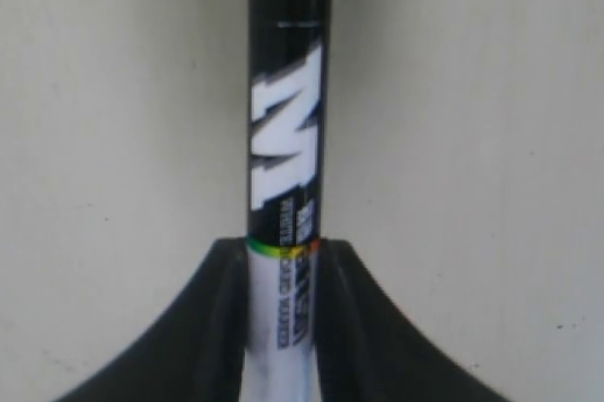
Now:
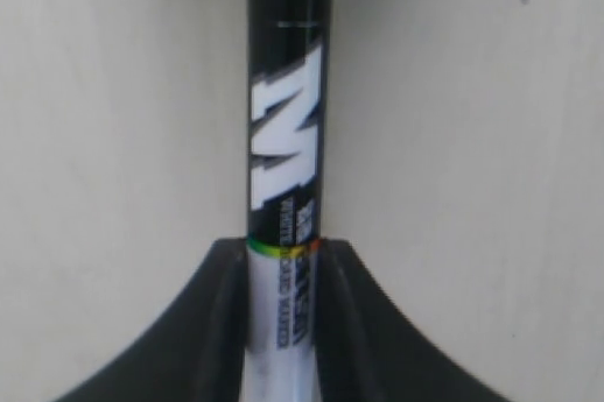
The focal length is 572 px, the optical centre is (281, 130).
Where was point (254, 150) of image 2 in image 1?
moved
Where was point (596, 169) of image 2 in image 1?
out of view
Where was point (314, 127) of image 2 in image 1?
moved
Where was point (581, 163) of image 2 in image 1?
out of view
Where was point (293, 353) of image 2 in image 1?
moved
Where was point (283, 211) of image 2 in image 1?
moved
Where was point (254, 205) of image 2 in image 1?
moved
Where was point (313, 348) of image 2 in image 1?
moved
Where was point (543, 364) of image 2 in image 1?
out of view
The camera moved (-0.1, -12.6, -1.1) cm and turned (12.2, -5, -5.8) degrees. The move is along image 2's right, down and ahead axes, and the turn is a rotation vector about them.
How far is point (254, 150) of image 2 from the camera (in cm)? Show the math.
Match in image 1: it moved, so can't triangulate
Depth by eye ≈ 9.8 cm
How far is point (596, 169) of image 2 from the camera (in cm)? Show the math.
Match in image 1: out of view, so can't triangulate
Depth by eye ≈ 13.1 cm
